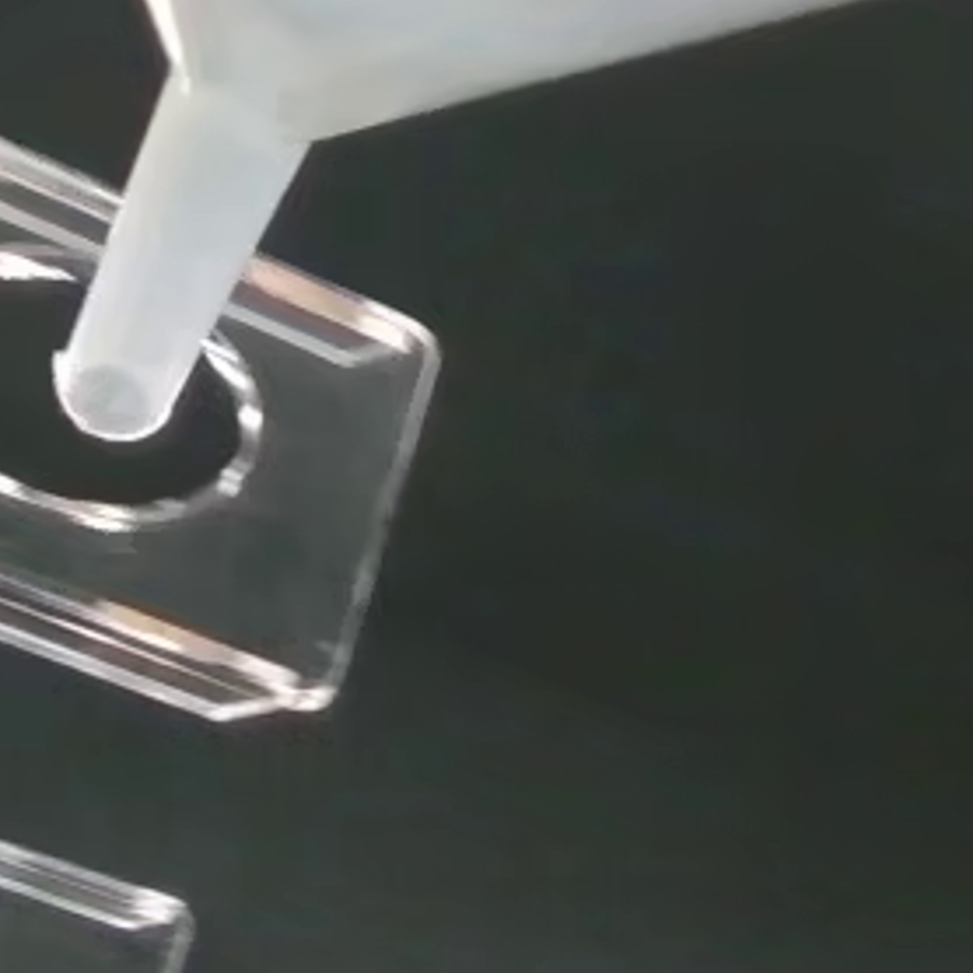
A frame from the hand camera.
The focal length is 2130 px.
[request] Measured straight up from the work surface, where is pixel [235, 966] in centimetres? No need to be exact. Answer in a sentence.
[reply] Its height is 0 cm.
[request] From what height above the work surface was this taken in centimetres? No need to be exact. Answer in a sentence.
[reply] The camera is at 39 cm.
